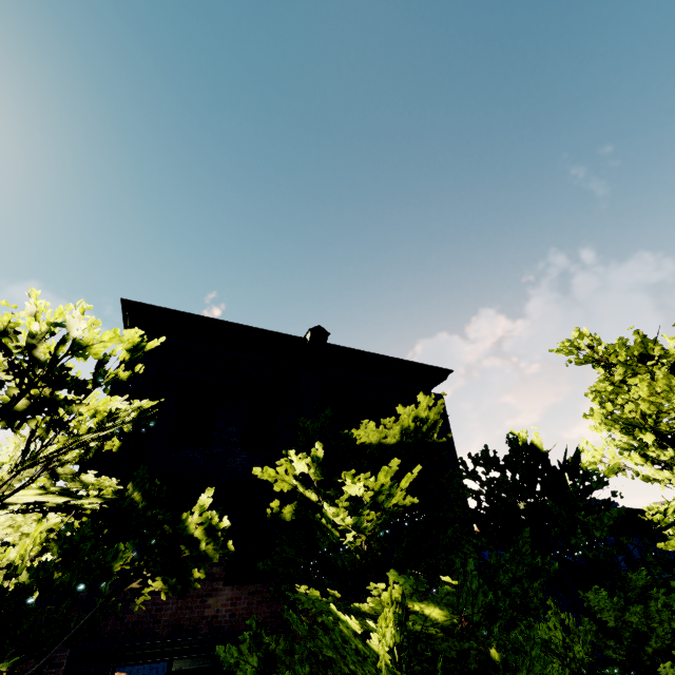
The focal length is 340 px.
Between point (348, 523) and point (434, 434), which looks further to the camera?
point (434, 434)

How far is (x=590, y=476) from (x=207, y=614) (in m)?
8.83

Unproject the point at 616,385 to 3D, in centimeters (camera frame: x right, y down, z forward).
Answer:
(1195, 206, 1445)

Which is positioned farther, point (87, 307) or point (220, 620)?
point (220, 620)

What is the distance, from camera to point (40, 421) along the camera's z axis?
5172 millimetres

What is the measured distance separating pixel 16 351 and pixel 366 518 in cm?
525

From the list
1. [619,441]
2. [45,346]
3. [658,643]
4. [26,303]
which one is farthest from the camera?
[619,441]

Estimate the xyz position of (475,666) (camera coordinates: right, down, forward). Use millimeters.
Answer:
(1799, 4293, 4410)

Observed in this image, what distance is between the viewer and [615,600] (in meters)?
6.50

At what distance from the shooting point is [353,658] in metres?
4.37

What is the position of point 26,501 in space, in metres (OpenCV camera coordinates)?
(-4.63, 2.44, 5.03)

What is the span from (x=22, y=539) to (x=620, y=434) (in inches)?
763

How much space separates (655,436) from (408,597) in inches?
562

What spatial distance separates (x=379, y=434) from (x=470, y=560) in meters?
2.38

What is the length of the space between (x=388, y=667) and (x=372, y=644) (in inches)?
10.9

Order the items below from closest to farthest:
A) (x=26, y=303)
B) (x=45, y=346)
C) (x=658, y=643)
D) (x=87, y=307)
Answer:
(x=87, y=307), (x=26, y=303), (x=45, y=346), (x=658, y=643)

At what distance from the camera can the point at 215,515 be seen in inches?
192

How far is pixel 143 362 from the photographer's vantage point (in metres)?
9.30

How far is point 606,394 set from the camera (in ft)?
47.3

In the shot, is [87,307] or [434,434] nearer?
[87,307]

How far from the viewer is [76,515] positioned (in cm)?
705

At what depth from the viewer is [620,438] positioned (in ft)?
51.0

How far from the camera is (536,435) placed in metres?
8.73
